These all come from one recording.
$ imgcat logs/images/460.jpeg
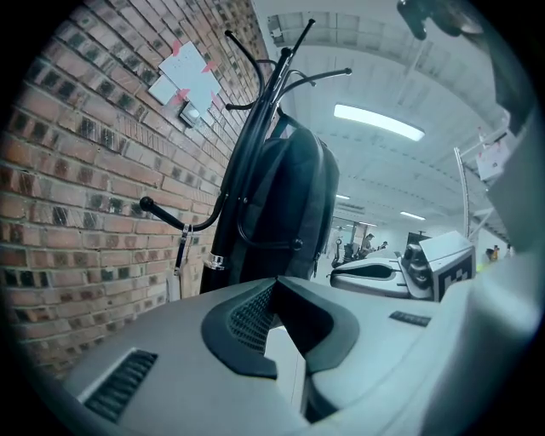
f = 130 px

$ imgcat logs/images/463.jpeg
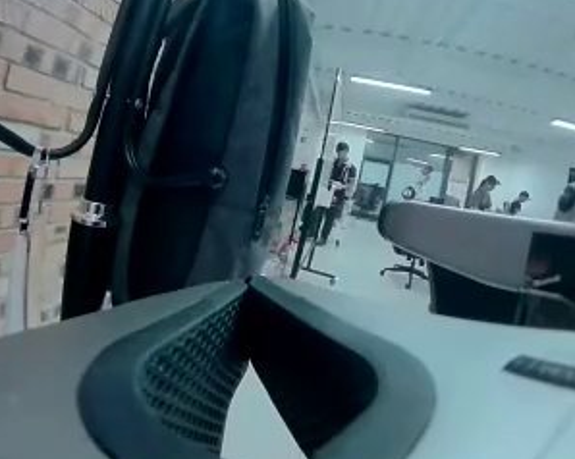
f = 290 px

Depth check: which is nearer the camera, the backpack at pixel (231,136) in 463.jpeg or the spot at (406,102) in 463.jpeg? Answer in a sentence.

Comparing how far the backpack at pixel (231,136) in 463.jpeg and the spot at (406,102) in 463.jpeg are from the camera, the nearer is the backpack at pixel (231,136) in 463.jpeg.

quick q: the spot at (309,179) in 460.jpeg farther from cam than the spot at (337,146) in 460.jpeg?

no

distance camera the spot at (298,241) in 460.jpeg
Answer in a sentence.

The spot at (298,241) in 460.jpeg lies at roughly 0.18 m from the camera.

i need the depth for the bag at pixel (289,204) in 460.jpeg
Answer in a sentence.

Along the camera's viewing axis, the bag at pixel (289,204) in 460.jpeg is 0.20 m out.

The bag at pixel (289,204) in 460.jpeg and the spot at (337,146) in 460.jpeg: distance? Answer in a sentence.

Measured point to point, the bag at pixel (289,204) in 460.jpeg and the spot at (337,146) in 460.jpeg are 2.75 m apart.

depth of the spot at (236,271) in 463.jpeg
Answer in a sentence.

The picture puts the spot at (236,271) in 463.jpeg at a depth of 0.27 m.

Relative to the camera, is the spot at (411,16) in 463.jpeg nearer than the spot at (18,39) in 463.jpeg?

no

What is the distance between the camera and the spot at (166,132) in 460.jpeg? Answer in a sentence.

The distance from the camera to the spot at (166,132) in 460.jpeg is 0.34 m.

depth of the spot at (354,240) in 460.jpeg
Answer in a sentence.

The distance between the camera and the spot at (354,240) in 460.jpeg comes out to 3.88 m.

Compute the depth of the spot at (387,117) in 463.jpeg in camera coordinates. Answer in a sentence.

Relative to the camera, the spot at (387,117) in 463.jpeg sits at a depth of 3.66 m.

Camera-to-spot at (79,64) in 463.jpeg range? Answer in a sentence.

The spot at (79,64) in 463.jpeg appears at a camera distance of 0.49 m.

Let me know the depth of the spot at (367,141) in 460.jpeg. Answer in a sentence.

The estimated depth of the spot at (367,141) in 460.jpeg from the camera is 1.84 m.

